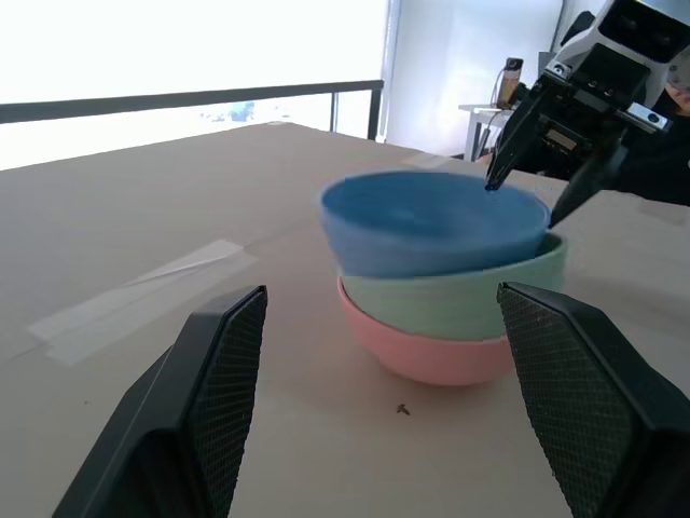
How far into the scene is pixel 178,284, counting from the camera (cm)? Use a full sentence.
The estimated depth of pixel 178,284 from the camera is 36.7 cm.

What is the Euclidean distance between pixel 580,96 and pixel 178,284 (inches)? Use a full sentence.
In the real scene, pixel 580,96 and pixel 178,284 are separated by 12.9 in, point to point.

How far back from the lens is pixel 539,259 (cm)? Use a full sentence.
From the lens, pixel 539,259 is about 21.4 cm away.

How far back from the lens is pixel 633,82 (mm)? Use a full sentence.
In camera coordinates, pixel 633,82 has a depth of 241 mm.

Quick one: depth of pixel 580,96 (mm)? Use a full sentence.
From the viewpoint of this photo, pixel 580,96 is 251 mm away.

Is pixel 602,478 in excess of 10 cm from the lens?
no

